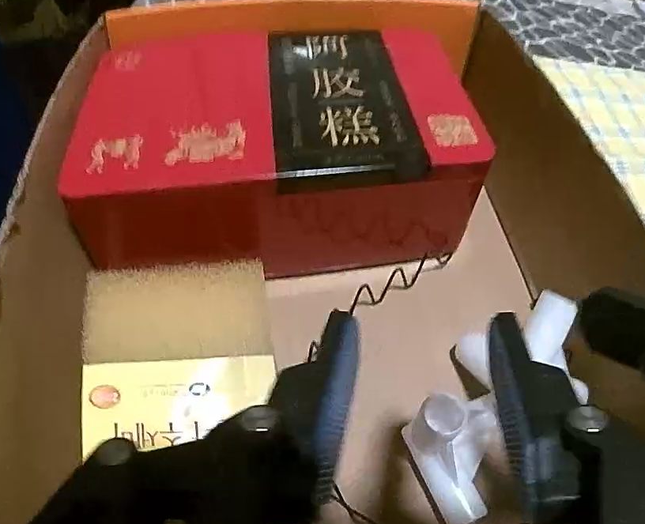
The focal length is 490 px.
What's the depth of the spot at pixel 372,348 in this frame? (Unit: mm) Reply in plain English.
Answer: The depth is 236 millimetres.
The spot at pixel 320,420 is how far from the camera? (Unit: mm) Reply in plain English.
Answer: 88 millimetres from the camera.
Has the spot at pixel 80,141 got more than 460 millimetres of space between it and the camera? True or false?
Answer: False.
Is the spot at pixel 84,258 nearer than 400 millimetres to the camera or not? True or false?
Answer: True.
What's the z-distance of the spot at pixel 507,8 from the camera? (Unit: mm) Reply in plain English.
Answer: Roughly 443 millimetres from the viewpoint.
